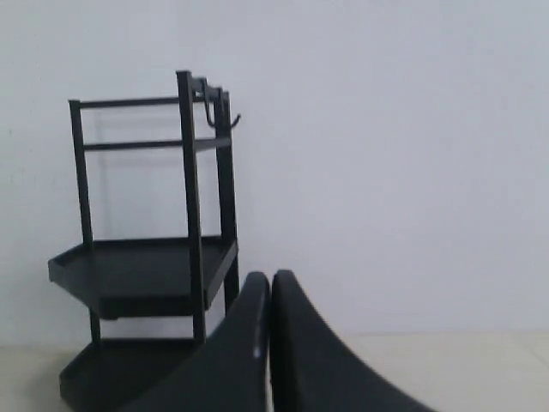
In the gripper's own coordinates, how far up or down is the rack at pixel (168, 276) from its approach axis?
18.5 centimetres down
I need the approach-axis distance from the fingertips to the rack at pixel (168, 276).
30.9 centimetres
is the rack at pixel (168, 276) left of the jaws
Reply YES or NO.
YES
